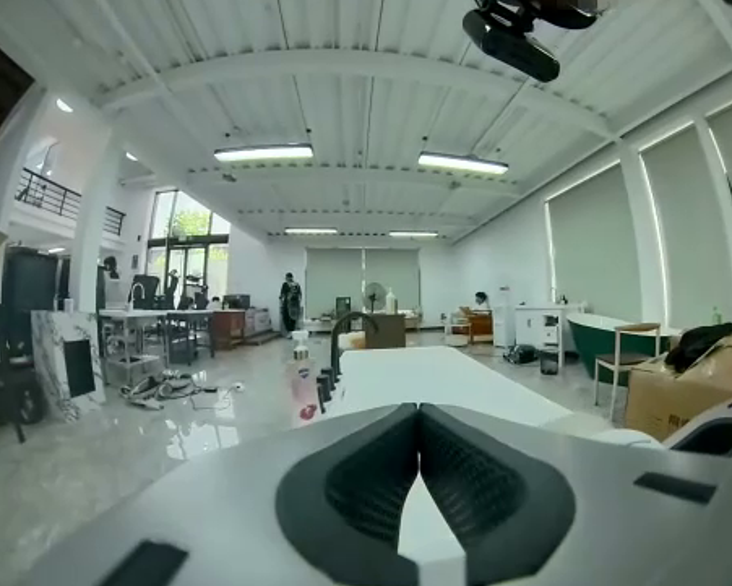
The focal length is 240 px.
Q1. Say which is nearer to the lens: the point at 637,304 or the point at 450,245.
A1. The point at 637,304.

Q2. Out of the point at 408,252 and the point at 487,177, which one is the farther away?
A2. The point at 408,252.

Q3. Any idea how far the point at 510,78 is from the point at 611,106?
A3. 1.25m.

